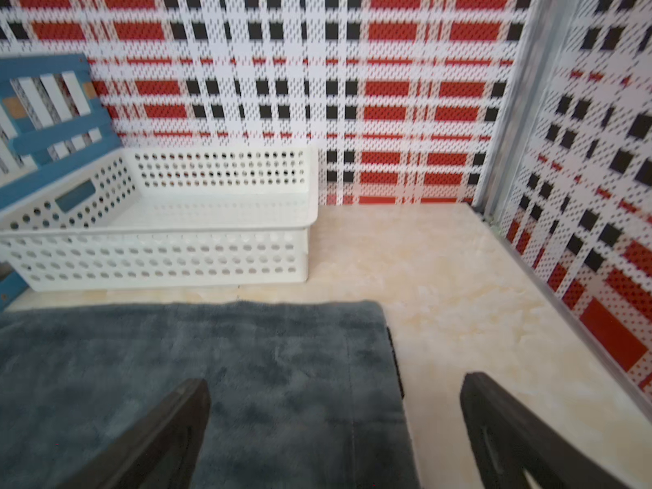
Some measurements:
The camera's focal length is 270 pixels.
true distance point (537, 184) to point (326, 166) (cm): 33.7
distant one of point (621, 24), point (326, 166): point (326, 166)
distance from point (304, 104) to point (621, 24) (cm): 38.5
point (537, 184) vs point (443, 278) farther: point (537, 184)
further back: point (500, 419) or point (431, 203): point (431, 203)
point (304, 104) camera range (cm): 44.5
